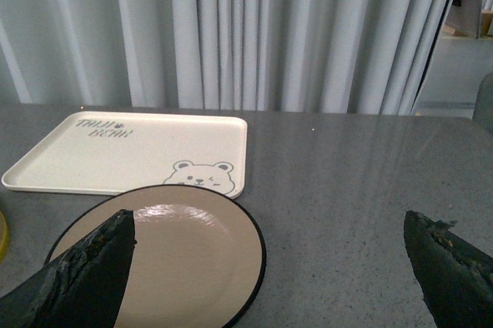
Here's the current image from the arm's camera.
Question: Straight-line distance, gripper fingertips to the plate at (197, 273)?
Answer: Looks like 284 mm.

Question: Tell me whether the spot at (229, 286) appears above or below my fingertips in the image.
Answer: The spot at (229, 286) appears below the fingertips in the image.

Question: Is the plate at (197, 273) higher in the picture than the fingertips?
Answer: No.

